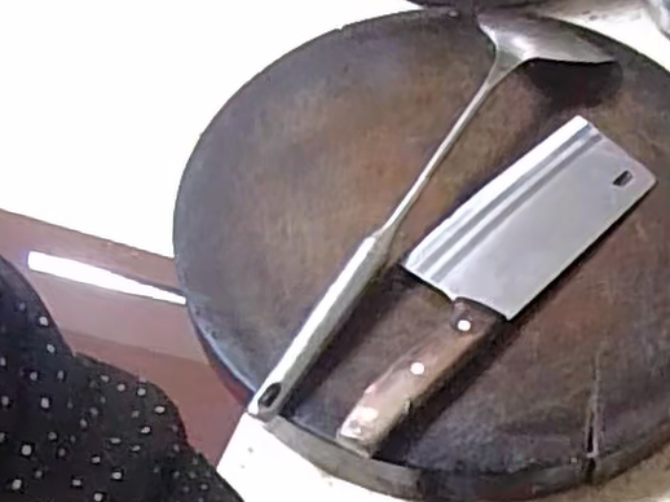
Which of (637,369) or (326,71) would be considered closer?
(637,369)

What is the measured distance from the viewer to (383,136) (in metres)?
0.637

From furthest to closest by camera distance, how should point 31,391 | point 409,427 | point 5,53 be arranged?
point 5,53 → point 409,427 → point 31,391

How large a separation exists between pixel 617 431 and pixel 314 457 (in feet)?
0.579

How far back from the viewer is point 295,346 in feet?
1.710

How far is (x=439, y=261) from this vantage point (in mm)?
562

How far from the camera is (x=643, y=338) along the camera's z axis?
0.538 metres

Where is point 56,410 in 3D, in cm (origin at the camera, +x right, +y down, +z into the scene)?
(-9.2, 5.3, 30.5)

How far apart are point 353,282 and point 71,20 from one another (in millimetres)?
696

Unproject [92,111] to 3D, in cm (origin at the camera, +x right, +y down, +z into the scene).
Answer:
(-30.5, -17.5, 114.8)

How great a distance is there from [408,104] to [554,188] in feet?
0.415

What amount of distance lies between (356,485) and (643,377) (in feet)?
0.595

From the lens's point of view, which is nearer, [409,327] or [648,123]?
[409,327]

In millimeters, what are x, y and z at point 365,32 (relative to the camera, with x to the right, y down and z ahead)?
(24, -173, 711)

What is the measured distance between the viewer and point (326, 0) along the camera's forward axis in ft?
3.257

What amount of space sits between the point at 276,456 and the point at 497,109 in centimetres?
27.6

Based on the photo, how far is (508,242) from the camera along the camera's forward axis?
0.572 metres

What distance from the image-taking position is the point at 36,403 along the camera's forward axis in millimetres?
300

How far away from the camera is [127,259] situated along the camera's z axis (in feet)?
2.204

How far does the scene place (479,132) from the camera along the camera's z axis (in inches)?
24.48

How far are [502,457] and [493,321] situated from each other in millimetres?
80

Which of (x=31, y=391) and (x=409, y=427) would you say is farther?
(x=409, y=427)

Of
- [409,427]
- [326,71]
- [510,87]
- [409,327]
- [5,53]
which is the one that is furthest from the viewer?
[5,53]
